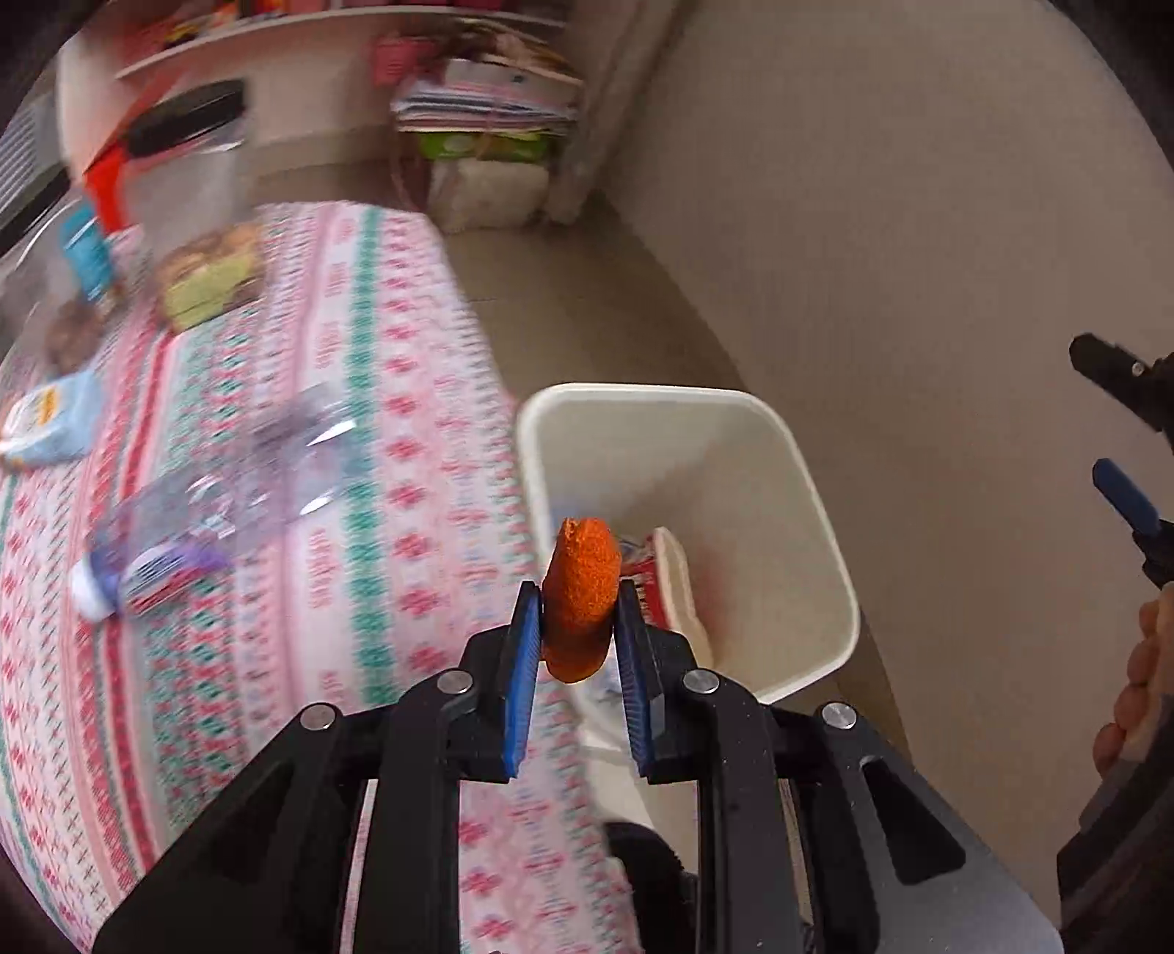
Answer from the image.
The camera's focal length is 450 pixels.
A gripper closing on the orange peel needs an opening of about 19mm.
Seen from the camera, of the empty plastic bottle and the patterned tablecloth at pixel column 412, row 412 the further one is the patterned tablecloth.
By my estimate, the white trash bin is 323mm from the camera.
